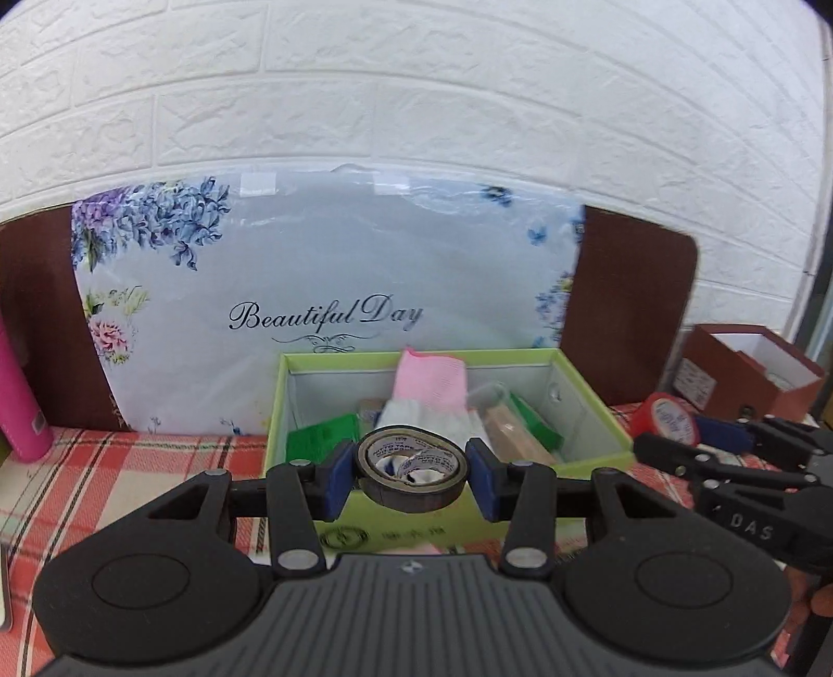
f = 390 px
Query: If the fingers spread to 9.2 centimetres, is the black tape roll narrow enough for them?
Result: Yes.
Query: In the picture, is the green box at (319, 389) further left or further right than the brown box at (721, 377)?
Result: Left.
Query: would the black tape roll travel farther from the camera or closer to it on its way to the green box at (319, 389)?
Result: Farther.
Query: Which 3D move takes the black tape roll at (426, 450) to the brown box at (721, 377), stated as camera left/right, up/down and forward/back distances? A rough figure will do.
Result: Right by 42 centimetres; up by 0 centimetres; forward by 26 centimetres.
